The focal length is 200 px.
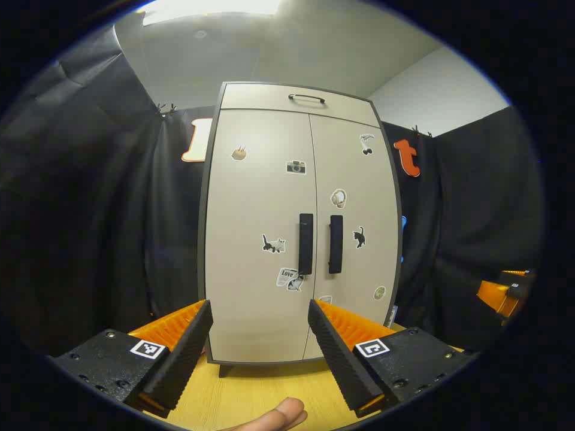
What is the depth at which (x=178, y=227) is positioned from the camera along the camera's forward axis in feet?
2.49

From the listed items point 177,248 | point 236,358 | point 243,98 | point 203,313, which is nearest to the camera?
point 203,313

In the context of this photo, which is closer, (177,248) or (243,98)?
(243,98)

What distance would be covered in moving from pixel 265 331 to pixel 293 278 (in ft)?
0.55

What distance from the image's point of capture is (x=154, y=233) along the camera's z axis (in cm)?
73.1

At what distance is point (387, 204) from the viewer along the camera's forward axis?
45.1cm

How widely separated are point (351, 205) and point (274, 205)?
0.18m

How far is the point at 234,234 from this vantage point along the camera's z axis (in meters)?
0.39

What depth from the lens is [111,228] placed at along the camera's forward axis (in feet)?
1.56

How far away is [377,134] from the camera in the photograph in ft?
1.56

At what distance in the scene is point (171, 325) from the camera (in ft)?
0.28

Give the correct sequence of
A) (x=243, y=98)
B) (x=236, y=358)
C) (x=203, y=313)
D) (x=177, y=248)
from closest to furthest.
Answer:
(x=203, y=313)
(x=236, y=358)
(x=243, y=98)
(x=177, y=248)

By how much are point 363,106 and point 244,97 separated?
366 millimetres

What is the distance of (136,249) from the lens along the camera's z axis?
636mm

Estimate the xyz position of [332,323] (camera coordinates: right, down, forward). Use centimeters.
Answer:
(3.3, 8.0, 10.6)

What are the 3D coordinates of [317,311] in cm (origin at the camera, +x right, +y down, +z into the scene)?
(2.5, 8.2, 12.8)

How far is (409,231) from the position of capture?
2.602ft

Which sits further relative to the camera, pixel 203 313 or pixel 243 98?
pixel 243 98

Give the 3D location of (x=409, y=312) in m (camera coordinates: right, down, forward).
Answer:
(0.697, 0.583, 0.764)

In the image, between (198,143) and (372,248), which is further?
(198,143)

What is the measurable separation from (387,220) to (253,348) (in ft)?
1.63

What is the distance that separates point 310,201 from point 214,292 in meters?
0.31

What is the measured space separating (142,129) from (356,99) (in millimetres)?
895
